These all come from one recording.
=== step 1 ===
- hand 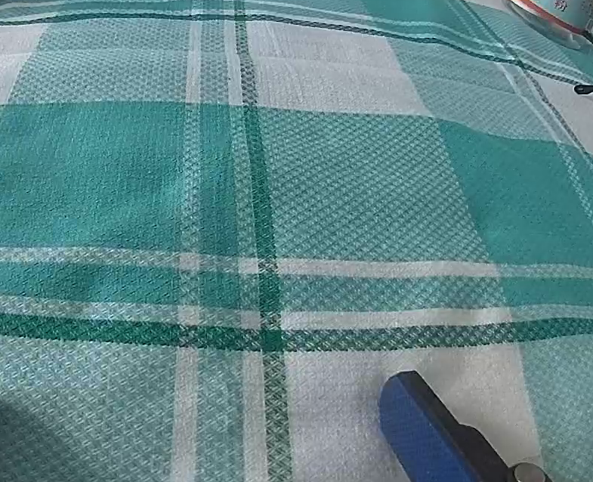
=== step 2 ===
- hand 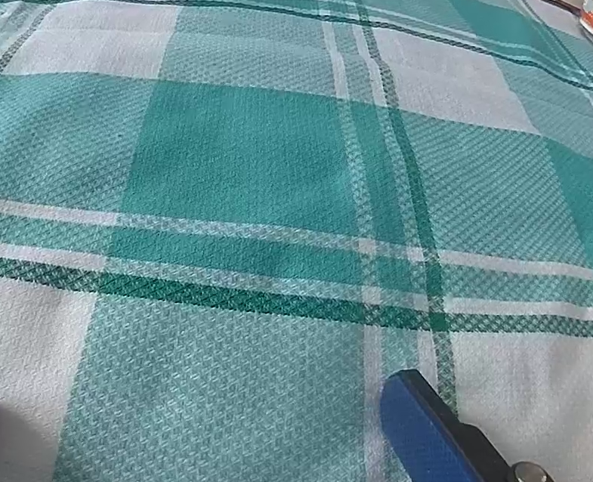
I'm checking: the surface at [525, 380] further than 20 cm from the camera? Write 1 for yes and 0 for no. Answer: 0
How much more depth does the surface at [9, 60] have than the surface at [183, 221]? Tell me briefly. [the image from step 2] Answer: About 3.7 cm further away.
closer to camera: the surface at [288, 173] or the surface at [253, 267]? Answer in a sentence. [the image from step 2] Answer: Pretty sure it's the surface at [253, 267].
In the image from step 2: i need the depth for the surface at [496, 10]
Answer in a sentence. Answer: Its depth is about 30.6 cm.
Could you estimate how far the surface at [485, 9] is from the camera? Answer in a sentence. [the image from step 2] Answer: The surface at [485, 9] sits about 30.0 cm away.
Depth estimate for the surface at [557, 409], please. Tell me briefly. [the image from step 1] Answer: Looks like 12.3 cm.
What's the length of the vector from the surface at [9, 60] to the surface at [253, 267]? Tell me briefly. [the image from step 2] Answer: Roughly 15.4 cm in a straight line.
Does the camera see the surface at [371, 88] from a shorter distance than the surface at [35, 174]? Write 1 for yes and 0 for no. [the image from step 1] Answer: 0
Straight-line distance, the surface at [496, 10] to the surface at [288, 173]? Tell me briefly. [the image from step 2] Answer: 27.0 cm
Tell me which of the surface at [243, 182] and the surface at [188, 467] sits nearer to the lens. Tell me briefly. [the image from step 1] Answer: The surface at [188, 467], I think.
